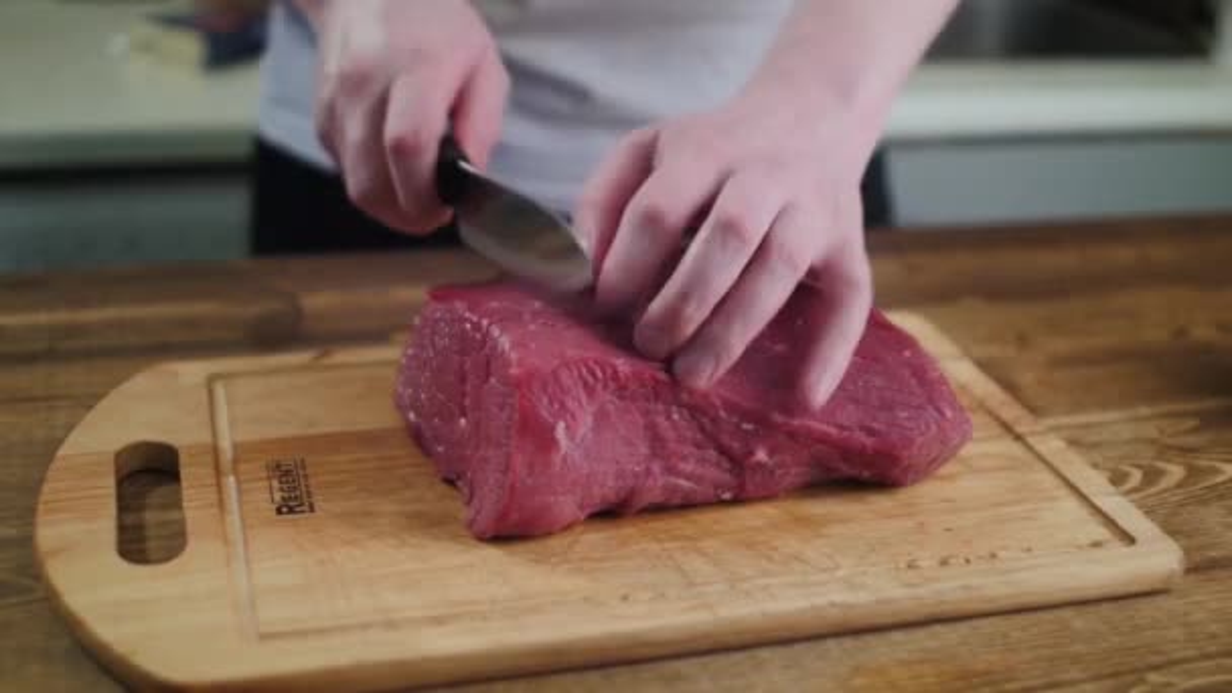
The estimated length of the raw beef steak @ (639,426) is 22.2 centimeters.
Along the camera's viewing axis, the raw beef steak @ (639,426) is 82.3 centimeters out.
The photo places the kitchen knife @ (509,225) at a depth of 82.7 centimeters.
